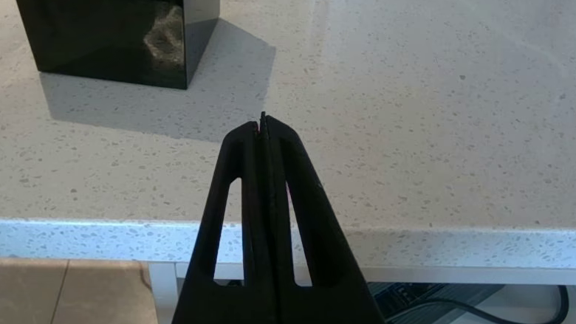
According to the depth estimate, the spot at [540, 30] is 472 mm from the camera.
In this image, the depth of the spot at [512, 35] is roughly 462 mm.
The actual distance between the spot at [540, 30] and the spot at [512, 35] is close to 31 mm.
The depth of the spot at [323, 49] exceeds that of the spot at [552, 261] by 102 mm.
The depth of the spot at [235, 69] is 376 mm.
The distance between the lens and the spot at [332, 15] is 458 mm.
